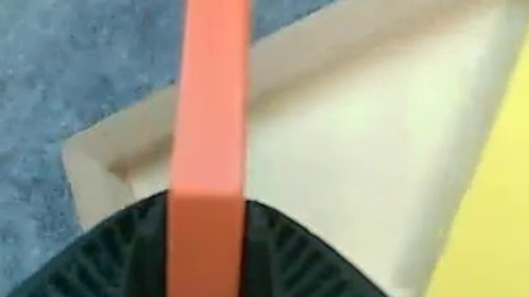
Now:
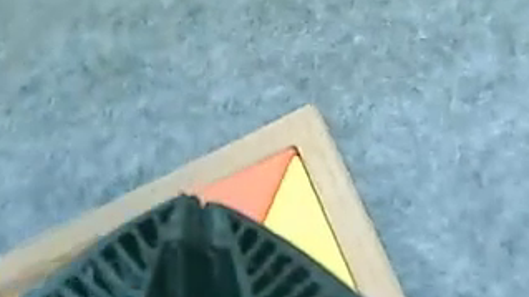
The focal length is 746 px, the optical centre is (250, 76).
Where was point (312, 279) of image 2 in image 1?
on the gripper
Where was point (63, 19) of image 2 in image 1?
out of view
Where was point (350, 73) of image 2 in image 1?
out of view
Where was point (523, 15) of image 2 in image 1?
out of view
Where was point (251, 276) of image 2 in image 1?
on the gripper
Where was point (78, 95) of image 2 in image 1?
out of view
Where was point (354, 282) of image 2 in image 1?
out of view
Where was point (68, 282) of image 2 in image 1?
on the gripper
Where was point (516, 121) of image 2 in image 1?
out of view
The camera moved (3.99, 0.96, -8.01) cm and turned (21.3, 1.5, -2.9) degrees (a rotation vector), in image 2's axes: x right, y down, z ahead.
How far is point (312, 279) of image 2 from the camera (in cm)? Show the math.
Match in image 1: it moves with the camera, so can't triangulate
Depth ≈ 10.3 cm
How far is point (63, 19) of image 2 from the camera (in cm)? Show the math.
Match in image 1: out of view, so can't triangulate
Depth ≈ 28.0 cm
